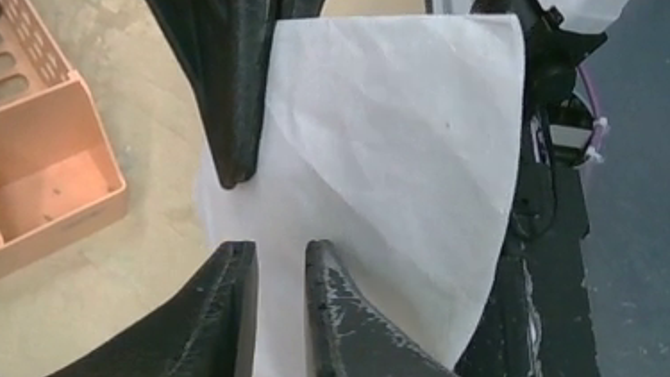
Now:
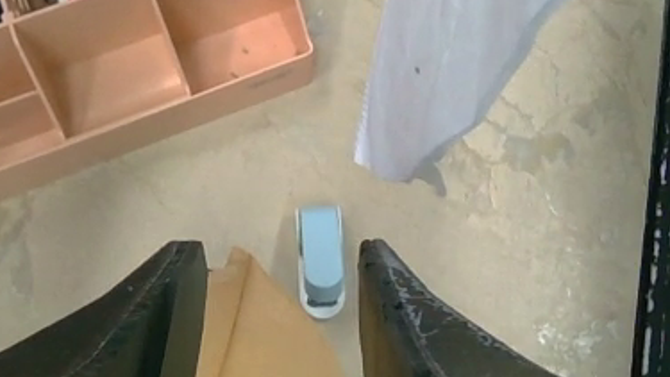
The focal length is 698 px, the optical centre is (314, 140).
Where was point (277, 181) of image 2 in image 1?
[100, 318]
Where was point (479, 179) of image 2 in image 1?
hidden
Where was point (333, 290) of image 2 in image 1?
out of view
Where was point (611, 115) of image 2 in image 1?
hidden
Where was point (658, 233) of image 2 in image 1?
hidden
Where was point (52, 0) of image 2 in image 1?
out of view
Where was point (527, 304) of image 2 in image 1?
out of view
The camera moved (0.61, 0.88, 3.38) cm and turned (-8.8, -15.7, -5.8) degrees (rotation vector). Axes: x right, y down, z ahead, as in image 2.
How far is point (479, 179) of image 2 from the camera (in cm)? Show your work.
In image 1: hidden, so can't triangulate
Depth by eye ≈ 45.5 cm
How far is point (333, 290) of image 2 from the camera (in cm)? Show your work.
In image 1: out of view, so can't triangulate
Depth by eye ≈ 37.8 cm
